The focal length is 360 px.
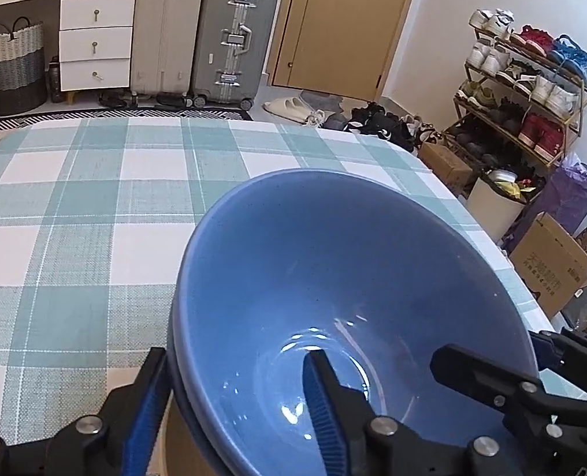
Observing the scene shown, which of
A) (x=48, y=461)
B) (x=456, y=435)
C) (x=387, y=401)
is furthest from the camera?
(x=387, y=401)

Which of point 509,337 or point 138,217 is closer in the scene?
point 509,337

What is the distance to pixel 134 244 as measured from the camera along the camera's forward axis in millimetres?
333

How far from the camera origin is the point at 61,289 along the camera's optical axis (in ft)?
0.868

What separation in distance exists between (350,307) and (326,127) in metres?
2.166

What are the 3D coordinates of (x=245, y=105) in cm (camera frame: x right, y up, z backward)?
(-30.9, 91.6, -230.8)

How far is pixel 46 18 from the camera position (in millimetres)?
1580

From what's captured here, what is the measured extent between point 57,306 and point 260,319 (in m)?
0.190

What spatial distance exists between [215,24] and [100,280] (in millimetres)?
2080

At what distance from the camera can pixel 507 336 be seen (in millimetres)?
183

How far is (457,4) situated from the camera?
2.327 metres

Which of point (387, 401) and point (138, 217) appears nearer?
point (387, 401)

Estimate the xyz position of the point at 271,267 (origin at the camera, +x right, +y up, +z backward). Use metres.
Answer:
(-0.013, -0.017, -0.201)

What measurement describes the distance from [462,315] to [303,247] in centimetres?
11.4

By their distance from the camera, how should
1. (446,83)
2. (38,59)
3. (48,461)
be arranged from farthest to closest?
1. (446,83)
2. (38,59)
3. (48,461)

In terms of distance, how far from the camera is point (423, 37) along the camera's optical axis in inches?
110.18

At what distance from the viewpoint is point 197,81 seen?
2082mm

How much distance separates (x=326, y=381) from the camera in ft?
0.330

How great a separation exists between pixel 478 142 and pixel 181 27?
2034 mm

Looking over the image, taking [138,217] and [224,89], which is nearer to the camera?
[138,217]

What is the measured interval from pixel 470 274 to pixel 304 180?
4.82 inches

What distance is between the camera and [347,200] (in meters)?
0.215

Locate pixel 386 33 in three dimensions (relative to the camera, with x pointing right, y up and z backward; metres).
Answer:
(0.956, 1.969, -2.922)
